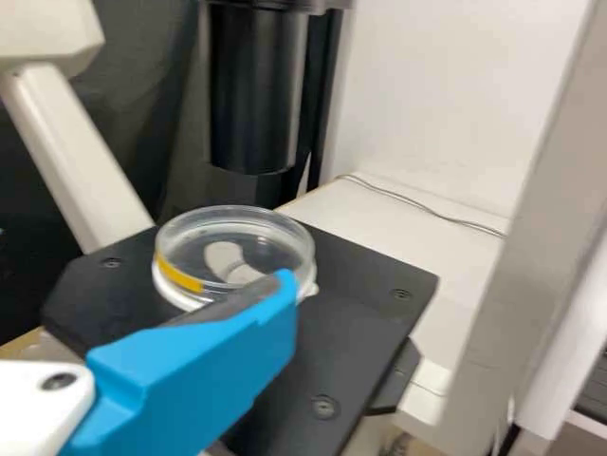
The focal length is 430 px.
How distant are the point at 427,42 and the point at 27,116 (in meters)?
0.794

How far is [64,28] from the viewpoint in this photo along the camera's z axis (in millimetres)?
297

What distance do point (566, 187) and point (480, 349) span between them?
72 mm

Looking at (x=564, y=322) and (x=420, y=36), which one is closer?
(x=564, y=322)

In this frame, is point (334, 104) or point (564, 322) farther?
point (334, 104)

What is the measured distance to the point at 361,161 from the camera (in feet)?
3.409

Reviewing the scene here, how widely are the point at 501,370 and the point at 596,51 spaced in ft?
0.388

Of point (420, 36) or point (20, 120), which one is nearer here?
point (20, 120)

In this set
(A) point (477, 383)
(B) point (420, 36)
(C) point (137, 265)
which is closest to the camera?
(A) point (477, 383)

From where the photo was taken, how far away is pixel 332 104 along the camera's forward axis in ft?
3.370

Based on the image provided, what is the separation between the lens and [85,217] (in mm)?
286

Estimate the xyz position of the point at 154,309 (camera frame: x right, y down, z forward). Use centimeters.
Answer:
(-7.8, 4.3, 22.4)

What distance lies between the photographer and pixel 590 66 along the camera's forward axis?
12.1 cm

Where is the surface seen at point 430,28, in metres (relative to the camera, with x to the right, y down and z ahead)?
(0.255, -0.399, 0.866)

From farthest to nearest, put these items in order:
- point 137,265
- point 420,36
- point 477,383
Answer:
point 420,36
point 137,265
point 477,383

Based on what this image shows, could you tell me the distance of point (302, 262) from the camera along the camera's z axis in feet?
0.859

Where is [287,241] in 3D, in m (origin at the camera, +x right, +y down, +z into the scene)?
(-0.010, 0.010, 0.286)

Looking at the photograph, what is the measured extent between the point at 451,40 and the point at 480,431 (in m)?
0.836

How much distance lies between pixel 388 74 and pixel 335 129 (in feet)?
0.596

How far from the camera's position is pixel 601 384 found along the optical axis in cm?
25.1

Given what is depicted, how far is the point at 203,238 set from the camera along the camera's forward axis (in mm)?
277

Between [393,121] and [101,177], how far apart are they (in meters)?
0.778

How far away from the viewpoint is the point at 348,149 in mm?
1049
